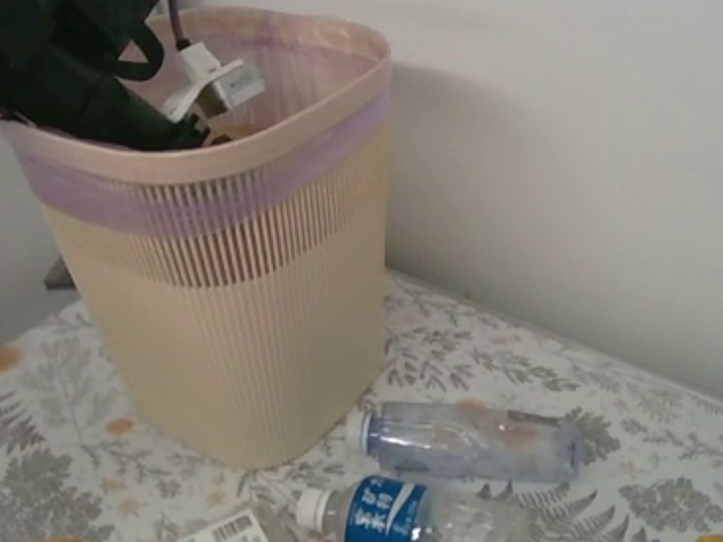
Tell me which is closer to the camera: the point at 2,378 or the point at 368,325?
the point at 368,325

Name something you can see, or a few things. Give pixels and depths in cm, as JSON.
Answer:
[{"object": "loose bottles", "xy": [405, 523], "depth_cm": 51.7}]

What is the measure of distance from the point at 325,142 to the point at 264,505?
0.966 ft

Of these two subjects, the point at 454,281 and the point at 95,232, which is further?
the point at 454,281

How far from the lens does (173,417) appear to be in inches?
25.38

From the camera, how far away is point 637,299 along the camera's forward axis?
733mm

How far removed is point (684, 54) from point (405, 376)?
14.28 inches

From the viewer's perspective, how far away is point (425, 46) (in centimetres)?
75.4

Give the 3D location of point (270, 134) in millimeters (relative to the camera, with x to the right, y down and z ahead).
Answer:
(-54, -81, 467)

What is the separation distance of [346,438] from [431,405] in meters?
0.073

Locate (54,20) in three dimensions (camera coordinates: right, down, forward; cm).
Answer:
(-18.7, -15.3, 48.1)

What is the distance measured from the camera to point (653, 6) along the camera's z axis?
599mm

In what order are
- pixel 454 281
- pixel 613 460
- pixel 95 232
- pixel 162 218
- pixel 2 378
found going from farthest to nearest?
1. pixel 454 281
2. pixel 2 378
3. pixel 613 460
4. pixel 95 232
5. pixel 162 218

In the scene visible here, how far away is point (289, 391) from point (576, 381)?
270mm

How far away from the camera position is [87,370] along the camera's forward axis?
759mm

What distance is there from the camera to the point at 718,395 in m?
0.724

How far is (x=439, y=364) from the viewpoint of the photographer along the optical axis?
0.732 meters

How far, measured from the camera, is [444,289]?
2.924ft
